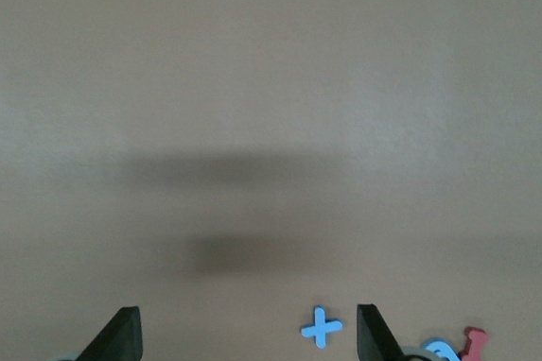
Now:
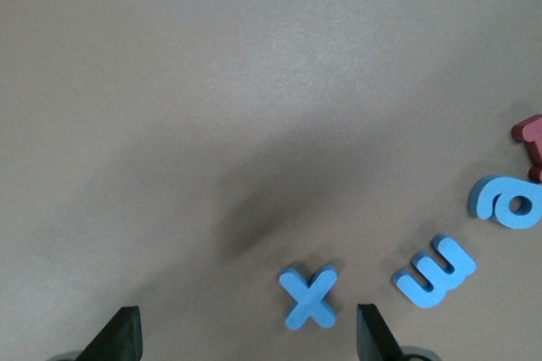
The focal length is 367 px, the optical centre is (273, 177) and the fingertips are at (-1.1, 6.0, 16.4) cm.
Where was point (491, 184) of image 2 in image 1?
[439, 343]
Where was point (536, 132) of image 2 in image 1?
[475, 337]
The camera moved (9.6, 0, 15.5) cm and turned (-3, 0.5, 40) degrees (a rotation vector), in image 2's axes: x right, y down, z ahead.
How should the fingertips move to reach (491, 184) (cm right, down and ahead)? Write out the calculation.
Same point in image 1: (439, 343)
Lens distortion: small
Corrected for the turn = (439, 343) rotated by (3, -0.5, -40) degrees = (494, 181)
Shift in x = 494 - 491 = 3 px, too small to triangulate
Depth by eye ~ 17.7 cm
Right of the camera = (x - centre x) * depth / focal length = (491 - 273) * 17.7 / 367 = 10.5 cm
Down from the camera = (y - centre y) * depth / focal length = (184 - 177) * 17.7 / 367 = 0.3 cm
From the fingertips = (right, down, depth) - fingertips = (10.5, 0.3, 17.7) - (-1.1, 6.0, 16.4) = (11.6, -5.7, 1.3) cm
Between the fingers? no
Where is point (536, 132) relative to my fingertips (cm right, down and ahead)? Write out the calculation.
Same point in image 1: (475, 337)
Lens distortion: small
Corrected for the turn = (475, 337) rotated by (3, -0.5, -40) degrees = (517, 153)
Shift in y = 153 - 132 = 21 px
Pixels from centre = 153 - 177 = -24 px
Depth = (focal length * move down - pixels from centre * move ahead) / shift = (367 * 0 - (-24) * 15.5) / 21 = (0 - (-372)) / 21 = 372 / 21 = 17.7 cm
Right of the camera ~ 12.9 cm
Down from the camera ~ -2.2 cm
From the fingertips = (right, down, depth) - fingertips = (12.9, -2.2, 17.7) - (-1.1, 6.0, 16.4) = (14.0, -8.2, 1.3) cm
Between the fingers? no
